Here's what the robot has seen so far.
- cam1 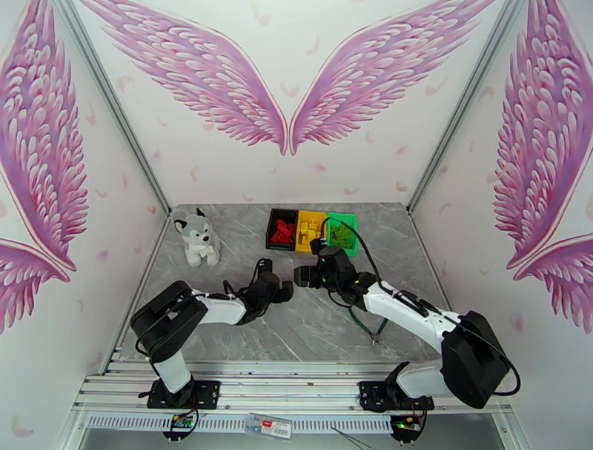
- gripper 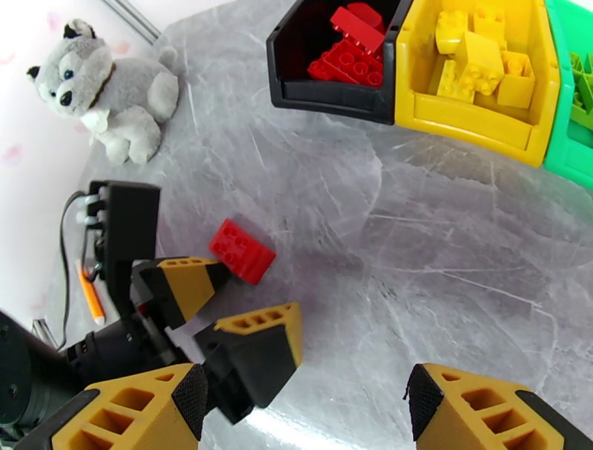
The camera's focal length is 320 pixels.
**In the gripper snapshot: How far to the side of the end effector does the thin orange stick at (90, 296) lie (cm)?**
Left: 29.9 centimetres

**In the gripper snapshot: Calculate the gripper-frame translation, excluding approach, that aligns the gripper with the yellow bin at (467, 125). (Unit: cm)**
Right: 11.3 centimetres, up: 6.1 centimetres

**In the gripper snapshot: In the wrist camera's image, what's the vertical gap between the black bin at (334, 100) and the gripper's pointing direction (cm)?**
Up: 6.6 centimetres

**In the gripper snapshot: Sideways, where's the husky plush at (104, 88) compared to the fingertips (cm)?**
Left: 25.3 centimetres

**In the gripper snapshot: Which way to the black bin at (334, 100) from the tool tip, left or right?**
Right

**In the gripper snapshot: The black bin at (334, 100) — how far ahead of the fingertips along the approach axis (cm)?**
20.8 centimetres

